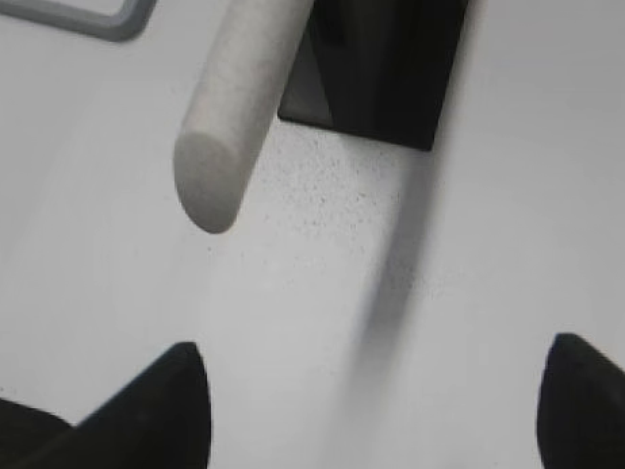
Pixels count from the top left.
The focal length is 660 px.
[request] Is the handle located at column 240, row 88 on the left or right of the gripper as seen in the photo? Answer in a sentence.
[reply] With respect to the fingers, the handle located at column 240, row 88 is located on the left.
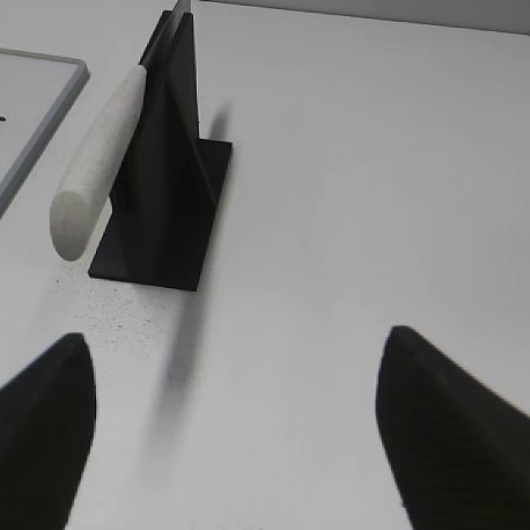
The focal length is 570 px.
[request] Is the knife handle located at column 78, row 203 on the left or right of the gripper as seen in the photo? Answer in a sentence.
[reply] With respect to the fingers, the knife handle located at column 78, row 203 is located on the left.
